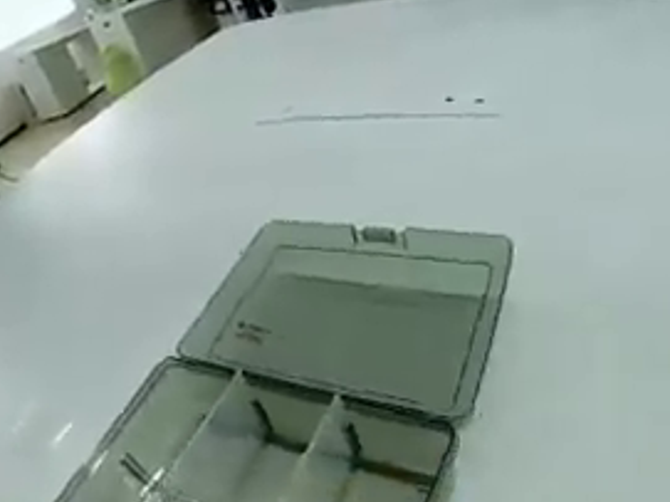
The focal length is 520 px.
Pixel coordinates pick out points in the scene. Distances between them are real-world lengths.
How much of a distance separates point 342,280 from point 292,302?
3.2 centimetres

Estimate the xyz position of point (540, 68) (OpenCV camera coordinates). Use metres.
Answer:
(0.260, -0.227, 0.587)

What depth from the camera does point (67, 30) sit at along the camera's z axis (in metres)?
4.145

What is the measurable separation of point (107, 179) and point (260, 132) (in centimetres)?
21.6

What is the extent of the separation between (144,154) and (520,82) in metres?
0.491

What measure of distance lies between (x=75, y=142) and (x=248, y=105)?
371mm

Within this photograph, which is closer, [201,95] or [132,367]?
[132,367]

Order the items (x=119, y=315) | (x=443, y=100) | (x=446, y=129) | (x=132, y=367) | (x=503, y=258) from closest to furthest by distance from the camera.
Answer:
(x=503, y=258) → (x=132, y=367) → (x=119, y=315) → (x=446, y=129) → (x=443, y=100)

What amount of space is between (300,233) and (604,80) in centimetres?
43.3

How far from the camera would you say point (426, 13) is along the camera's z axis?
897 millimetres

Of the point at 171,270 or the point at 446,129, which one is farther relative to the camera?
the point at 446,129

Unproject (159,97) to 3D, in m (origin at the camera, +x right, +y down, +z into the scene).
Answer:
(-0.312, -0.289, 0.896)

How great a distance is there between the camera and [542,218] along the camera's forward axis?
14.36 inches

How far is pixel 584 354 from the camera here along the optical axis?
265 mm

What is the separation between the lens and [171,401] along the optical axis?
10.60 inches

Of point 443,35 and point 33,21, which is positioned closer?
point 443,35

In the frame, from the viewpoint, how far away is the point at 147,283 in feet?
1.377

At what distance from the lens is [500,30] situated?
2.403 feet

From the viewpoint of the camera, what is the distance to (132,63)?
3776mm

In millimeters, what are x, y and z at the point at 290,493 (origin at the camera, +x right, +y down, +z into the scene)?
(-15, 95, 189)

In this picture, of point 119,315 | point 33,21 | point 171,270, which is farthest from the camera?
point 33,21

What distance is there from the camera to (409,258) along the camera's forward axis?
30.7 cm

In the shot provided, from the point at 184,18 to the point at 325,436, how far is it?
453.8cm
